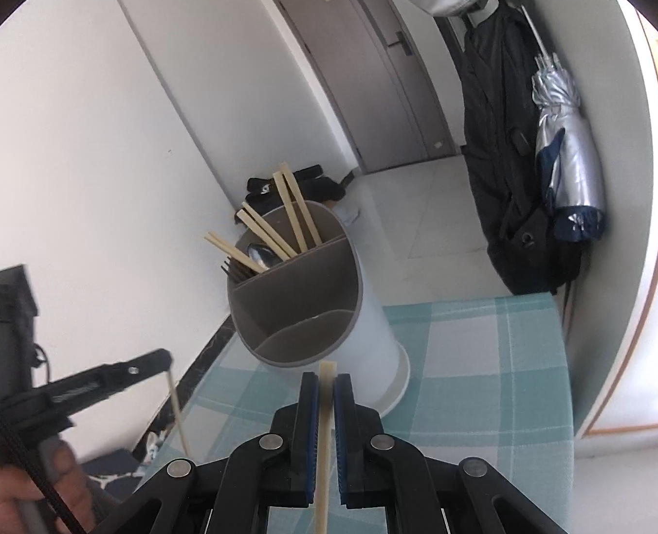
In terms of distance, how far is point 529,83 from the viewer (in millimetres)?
258

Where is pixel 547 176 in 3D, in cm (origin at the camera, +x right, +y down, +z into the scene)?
(24.9, -11.3, 26.7)

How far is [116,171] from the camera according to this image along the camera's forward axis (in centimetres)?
92.9

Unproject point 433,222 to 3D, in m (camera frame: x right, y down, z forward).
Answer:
(0.517, -0.232, 1.419)

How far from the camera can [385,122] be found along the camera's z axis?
7.463ft

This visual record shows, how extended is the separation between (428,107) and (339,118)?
0.753 m

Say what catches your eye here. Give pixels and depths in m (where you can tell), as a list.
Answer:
- white divided utensil holder [368, 336]: 0.210 m
- teal-and-white checked tablecloth [489, 380]: 0.224 m
- pale wooden chopstick [325, 453]

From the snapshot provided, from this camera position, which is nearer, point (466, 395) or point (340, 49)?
point (466, 395)

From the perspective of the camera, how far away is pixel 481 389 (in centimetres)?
22.2

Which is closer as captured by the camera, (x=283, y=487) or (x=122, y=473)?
(x=283, y=487)

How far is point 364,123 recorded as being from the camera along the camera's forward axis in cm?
234.4

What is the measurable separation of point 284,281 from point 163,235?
1077 mm

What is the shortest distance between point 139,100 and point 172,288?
0.881m

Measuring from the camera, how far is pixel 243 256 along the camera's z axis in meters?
0.256

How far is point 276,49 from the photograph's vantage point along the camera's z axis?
1.878 metres

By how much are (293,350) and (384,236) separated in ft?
4.413

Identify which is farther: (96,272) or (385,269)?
(385,269)

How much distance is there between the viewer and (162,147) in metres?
1.105
